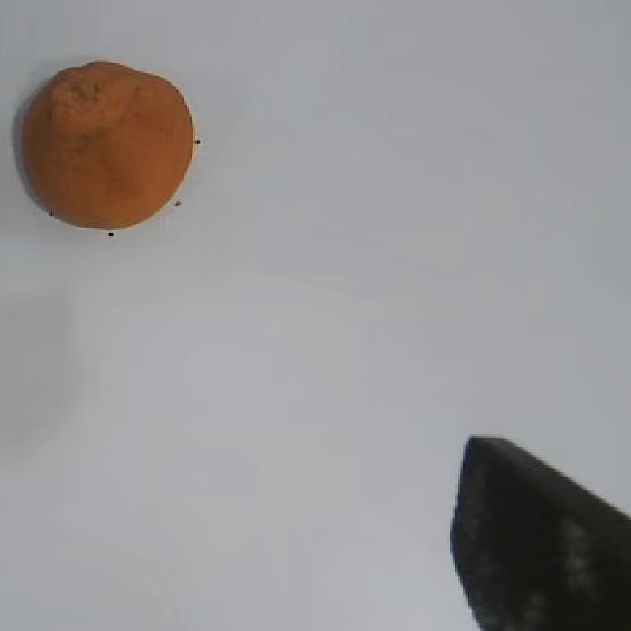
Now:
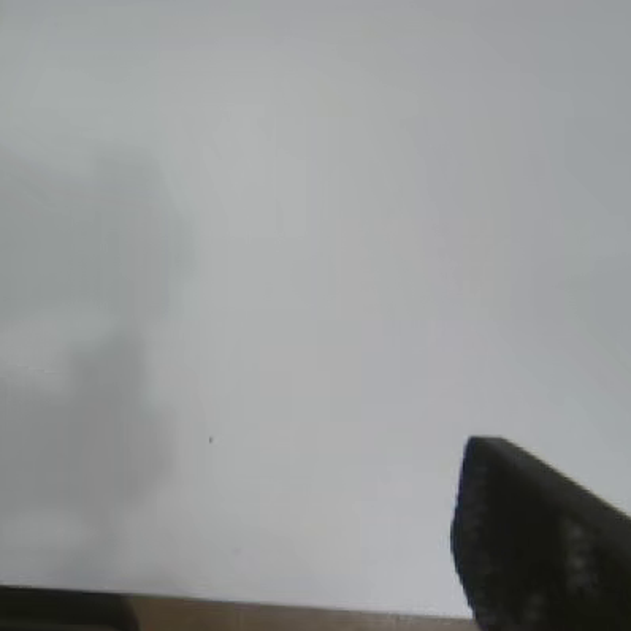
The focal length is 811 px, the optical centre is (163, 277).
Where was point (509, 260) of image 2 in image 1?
[422, 495]
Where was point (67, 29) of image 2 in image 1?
[53, 300]
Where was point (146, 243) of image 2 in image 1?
[121, 486]
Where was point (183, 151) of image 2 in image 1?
[151, 405]
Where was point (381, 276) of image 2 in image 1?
[316, 513]
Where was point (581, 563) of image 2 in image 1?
on the gripper
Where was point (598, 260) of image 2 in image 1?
hidden
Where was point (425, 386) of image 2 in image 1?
[356, 605]
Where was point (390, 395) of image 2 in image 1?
[327, 614]
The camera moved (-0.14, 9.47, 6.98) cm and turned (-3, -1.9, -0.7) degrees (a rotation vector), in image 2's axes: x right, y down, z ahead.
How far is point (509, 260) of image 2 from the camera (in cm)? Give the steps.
In image 1: (422, 495)
Lens distortion: small
With the camera's turn undone = (422, 495) rotated by (3, 1.9, 0.7) degrees = (446, 455)
Disparity in y = 455 - 260 = 195 px
Pixels from centre = 455 - 277 = 178 px
Depth = (focal length · move down - pixels from centre · move ahead) / disparity = (811 · 9.47 - 178 · 6.98) / 195 = (7680.17 - 1242.44) / 195 = 6437.73 / 195 = 33.0 cm
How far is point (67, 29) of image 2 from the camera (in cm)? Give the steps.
In image 1: (53, 300)
Lens distortion: small
With the camera's turn undone = (53, 300) rotated by (3, 1.9, 0.7) degrees = (80, 256)
Disparity in y = 256 - 29 = 227 px
Pixels from centre = 256 - 277 = -21 px
Depth = (focal length · move down - pixels from centre · move ahead) / disparity = (811 · 9.47 - (-21) · 6.98) / 227 = (7680.17 - (-146.58)) / 227 = 7826.75 / 227 = 34.5 cm
